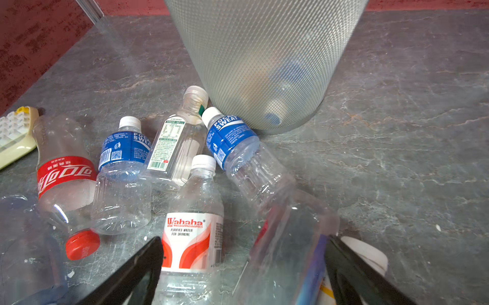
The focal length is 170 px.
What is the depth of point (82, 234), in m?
0.20
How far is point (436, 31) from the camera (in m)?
0.34
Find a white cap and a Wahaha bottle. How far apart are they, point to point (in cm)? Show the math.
White cap: at (202, 161), depth ≈ 22.5 cm
Wahaha bottle: at (192, 231), depth ≈ 17.1 cm
Gap in the image plane ≈ 6.1 cm
Depth gap = 22.5 - 17.1 = 5.4 cm
Total distance = √(gap in the image plane² + depth gap²) = √(6.1² + 5.4²) = 8.1 cm
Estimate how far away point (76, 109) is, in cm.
37.7
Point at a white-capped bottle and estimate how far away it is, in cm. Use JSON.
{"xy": [121, 209], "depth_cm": 19.7}
